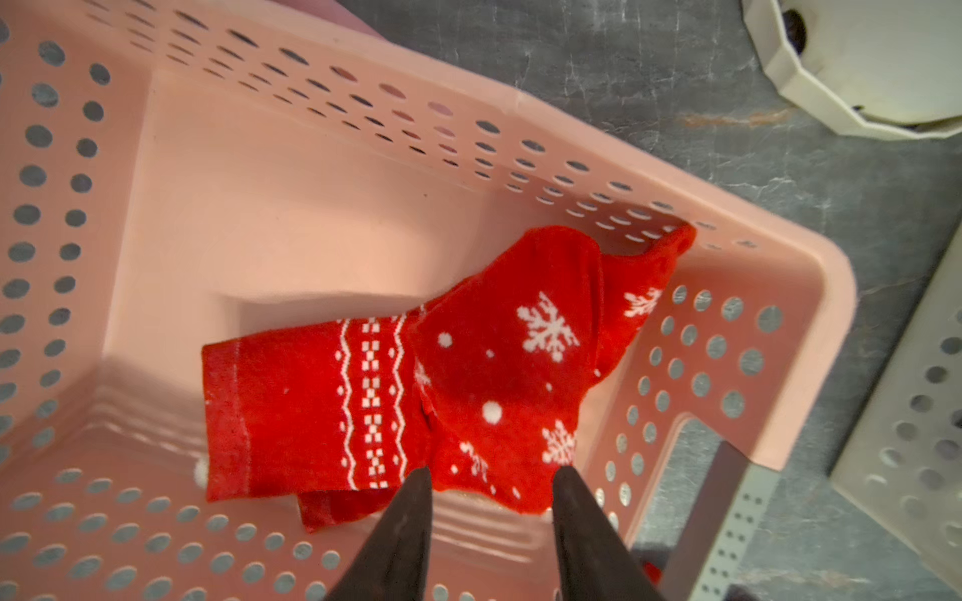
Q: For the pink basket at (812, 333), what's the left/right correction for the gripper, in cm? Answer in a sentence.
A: The lateral move that lines the hand up with the pink basket at (812, 333) is 9.7 cm right.
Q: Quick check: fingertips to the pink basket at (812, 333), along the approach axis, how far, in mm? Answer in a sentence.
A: The approach depth from the fingertips to the pink basket at (812, 333) is about 22 mm.
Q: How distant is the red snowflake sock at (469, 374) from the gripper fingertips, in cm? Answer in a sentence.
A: The red snowflake sock at (469, 374) sits 4.0 cm from the gripper's fingertips.
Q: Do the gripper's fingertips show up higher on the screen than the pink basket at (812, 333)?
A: No.
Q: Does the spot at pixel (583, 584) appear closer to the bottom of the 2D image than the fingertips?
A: Yes.
